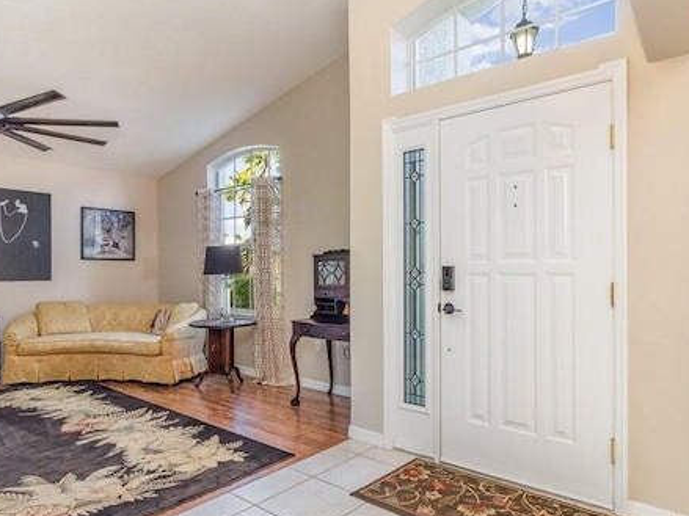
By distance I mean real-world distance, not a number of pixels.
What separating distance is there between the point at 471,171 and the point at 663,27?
43.8 inches

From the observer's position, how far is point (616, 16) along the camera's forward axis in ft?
7.69

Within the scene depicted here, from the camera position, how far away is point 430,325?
294 centimetres

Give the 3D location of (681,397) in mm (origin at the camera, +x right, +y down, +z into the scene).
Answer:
(1574, 653, 2074)

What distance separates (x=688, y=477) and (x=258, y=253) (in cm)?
424

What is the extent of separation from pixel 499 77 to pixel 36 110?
15.0ft

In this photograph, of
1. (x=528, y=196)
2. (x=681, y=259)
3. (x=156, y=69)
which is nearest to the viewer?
(x=681, y=259)

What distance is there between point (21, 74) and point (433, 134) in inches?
148

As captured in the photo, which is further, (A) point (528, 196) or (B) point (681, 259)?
(A) point (528, 196)

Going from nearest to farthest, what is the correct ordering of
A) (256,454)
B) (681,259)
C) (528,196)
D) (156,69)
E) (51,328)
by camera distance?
(681,259) → (528,196) → (256,454) → (156,69) → (51,328)

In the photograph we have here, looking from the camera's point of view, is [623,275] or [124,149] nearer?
[623,275]

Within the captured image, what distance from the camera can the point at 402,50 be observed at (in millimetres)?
3302

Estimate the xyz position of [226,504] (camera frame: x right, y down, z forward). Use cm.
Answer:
(-62, 131, 239)

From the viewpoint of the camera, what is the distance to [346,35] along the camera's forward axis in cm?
439

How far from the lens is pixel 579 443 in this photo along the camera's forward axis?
234cm

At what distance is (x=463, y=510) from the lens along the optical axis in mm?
2269

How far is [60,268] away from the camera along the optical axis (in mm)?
6013

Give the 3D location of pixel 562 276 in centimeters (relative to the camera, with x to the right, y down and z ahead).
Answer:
(118, 10, 244)

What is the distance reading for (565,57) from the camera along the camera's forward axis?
8.09ft

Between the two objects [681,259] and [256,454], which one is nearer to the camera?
[681,259]

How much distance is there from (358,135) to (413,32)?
0.80 meters

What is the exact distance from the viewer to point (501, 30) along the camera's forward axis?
9.50ft

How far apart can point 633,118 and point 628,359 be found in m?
1.19
